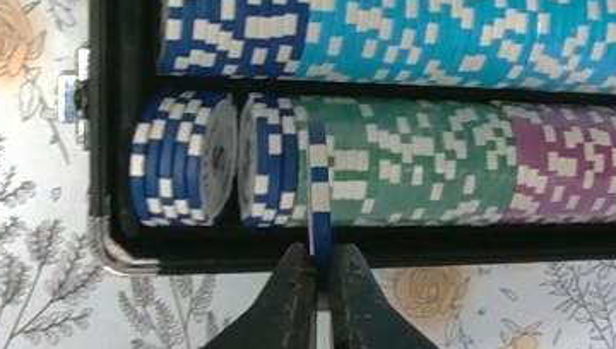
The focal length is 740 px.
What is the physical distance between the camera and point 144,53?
203 millimetres

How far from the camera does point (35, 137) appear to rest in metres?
0.233

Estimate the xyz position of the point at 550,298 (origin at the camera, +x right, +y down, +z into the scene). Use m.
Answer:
(0.096, 0.049, 0.291)

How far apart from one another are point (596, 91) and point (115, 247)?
0.157 metres

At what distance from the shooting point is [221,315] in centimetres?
26.1

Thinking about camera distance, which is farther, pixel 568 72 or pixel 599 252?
pixel 599 252

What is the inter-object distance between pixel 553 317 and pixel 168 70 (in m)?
0.185

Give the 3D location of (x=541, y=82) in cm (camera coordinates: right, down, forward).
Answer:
(7.2, -2.8, 22.5)

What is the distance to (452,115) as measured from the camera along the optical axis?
0.725 ft

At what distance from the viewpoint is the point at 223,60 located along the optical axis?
0.653ft

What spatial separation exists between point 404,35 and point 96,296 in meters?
0.134

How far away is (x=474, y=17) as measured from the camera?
207 mm

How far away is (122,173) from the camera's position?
0.204m

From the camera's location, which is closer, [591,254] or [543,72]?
[543,72]

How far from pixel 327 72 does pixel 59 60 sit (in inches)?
3.35

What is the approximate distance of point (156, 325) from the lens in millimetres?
256

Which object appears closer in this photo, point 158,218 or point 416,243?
point 158,218
